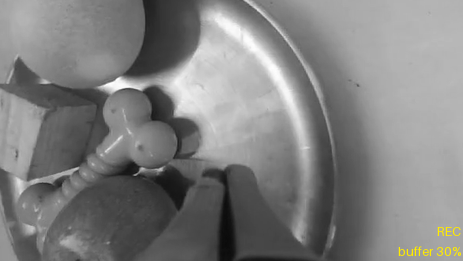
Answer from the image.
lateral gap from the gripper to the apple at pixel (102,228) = 65 mm to the left
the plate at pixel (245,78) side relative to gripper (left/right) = right
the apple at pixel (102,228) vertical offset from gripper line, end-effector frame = 66 mm down
